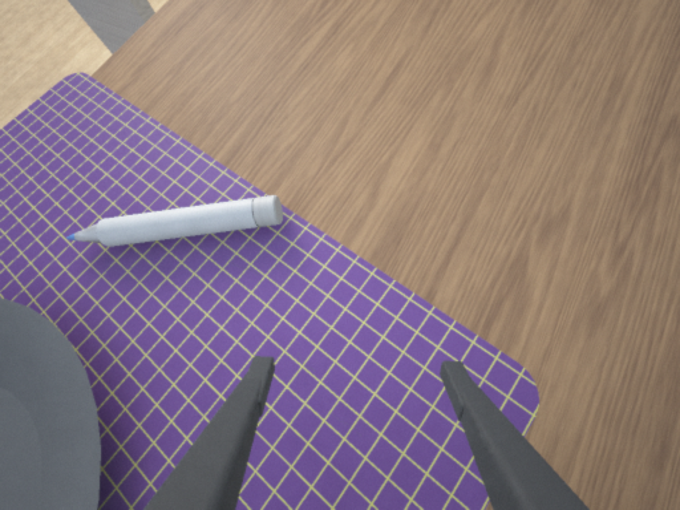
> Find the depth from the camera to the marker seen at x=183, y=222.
approximately 199 mm
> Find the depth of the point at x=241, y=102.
approximately 254 mm
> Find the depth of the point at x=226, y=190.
approximately 225 mm
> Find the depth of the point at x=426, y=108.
approximately 230 mm
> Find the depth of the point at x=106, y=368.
approximately 189 mm
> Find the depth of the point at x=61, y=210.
approximately 236 mm
